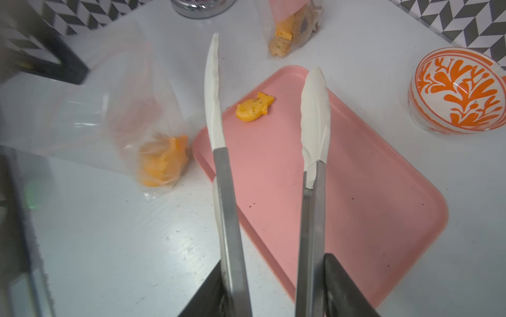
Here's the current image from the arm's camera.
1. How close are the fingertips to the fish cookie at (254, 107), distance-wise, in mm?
229
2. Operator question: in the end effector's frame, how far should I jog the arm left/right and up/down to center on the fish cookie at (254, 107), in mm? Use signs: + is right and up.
[-18, 37]
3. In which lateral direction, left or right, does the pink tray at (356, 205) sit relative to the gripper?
right
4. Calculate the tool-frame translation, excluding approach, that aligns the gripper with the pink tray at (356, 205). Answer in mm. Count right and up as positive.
[119, -64]
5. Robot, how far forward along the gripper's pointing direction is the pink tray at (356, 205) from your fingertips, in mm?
128
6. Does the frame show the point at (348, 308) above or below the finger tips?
below
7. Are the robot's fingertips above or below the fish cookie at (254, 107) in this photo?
below
